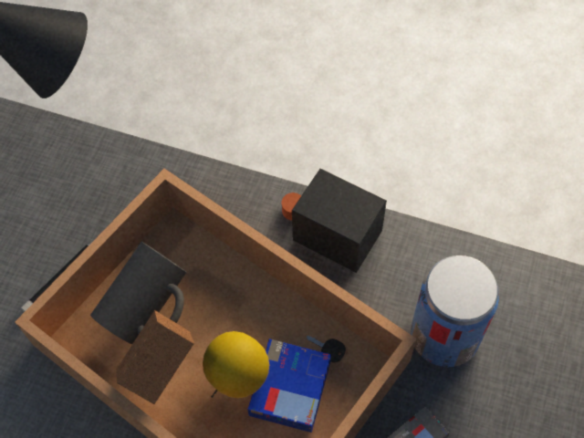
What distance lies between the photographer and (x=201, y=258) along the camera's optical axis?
44.18 inches

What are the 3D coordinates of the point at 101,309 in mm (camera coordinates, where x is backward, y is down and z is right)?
(-1010, 105, -220)

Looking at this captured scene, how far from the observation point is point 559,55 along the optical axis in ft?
7.001

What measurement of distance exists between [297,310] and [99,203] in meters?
0.307

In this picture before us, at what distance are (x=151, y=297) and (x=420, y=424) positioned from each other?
0.337 m

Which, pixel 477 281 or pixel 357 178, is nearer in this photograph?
pixel 477 281

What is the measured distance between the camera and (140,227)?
1115 mm

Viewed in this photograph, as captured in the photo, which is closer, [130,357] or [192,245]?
[130,357]

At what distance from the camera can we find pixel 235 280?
1106mm

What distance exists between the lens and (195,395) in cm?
103.5

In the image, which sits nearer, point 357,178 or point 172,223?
point 172,223

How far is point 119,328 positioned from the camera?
1.001 meters

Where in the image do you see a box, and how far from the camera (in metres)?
(291, 386), 1.010 metres

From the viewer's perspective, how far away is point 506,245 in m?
1.126

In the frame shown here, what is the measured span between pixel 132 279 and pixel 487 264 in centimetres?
44.5

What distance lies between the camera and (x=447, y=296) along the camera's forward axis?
0.939m

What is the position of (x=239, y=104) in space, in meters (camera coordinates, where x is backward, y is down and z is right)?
(-2.082, -0.272, -0.125)

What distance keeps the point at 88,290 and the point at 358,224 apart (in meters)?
0.345
